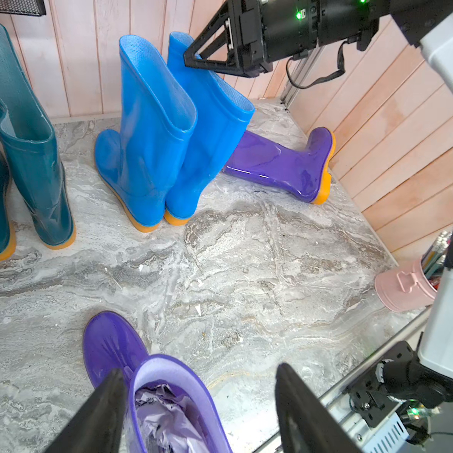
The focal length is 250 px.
whats the distance to the darker purple rubber boot near (113, 343) from the gripper fingers
(A) 136.1 centimetres (B) 65.2 centimetres (C) 31.2 centimetres
C
Give the along-axis distance from the fingertip plane to the dark teal boot near (19, 120).
(A) 10.9 centimetres (B) 35.3 centimetres (C) 63.6 centimetres (D) 19.6 centimetres
D
Is the dark teal boot near (19, 120) further left than the gripper is?
(A) No (B) Yes
B
